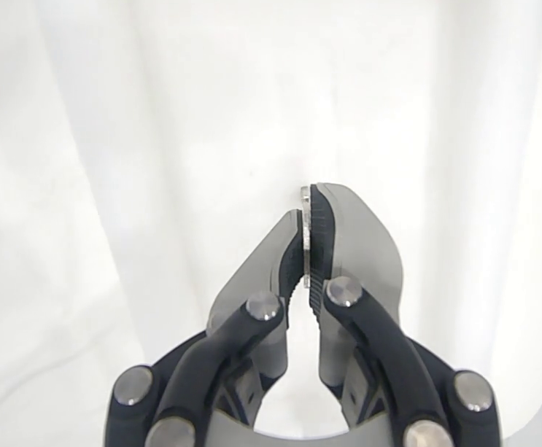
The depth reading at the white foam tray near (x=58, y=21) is fifteen centimetres.
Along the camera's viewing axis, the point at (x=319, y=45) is nineteen centimetres out.
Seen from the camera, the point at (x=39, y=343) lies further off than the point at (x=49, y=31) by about three centimetres.
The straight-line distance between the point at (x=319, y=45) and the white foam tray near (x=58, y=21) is thirteen centimetres.
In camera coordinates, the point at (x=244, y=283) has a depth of ten centimetres.
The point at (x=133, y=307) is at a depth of twenty centimetres.
